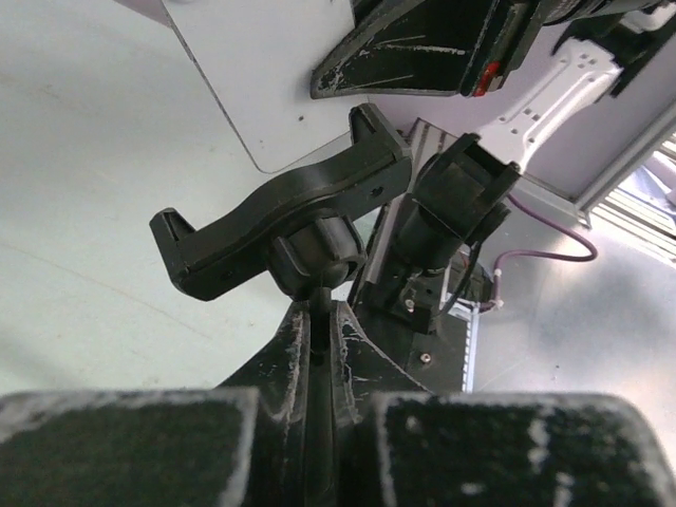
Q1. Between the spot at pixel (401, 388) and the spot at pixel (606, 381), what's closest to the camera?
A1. the spot at pixel (401, 388)

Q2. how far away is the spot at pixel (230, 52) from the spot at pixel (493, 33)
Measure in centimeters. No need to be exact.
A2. My estimate is 12 cm.

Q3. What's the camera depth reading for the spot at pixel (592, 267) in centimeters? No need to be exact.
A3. Looks like 64 cm.

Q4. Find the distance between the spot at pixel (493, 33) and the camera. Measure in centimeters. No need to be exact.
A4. About 21 cm.

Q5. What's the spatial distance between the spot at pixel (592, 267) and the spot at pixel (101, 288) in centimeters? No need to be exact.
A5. That's roughly 61 cm.

